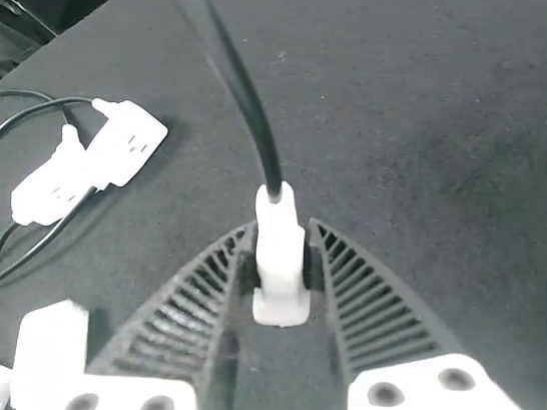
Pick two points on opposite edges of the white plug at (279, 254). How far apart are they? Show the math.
True span ≈ 1.2 cm
Edges: (255, 254), (303, 254)
Span in pixels = 303 - 255 = 48 px
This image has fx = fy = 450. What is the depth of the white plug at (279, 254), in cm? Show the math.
Distance = focal length · true span / span in pixels = 450 · 1.2 / 48 = 11.2 cm
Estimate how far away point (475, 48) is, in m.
0.252
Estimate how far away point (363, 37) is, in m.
0.278
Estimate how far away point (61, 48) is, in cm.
36.5
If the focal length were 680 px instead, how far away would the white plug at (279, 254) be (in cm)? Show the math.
Distance = focal length · true span / span in pixels = 680 · 1.2 / 48 = 17.0 cm
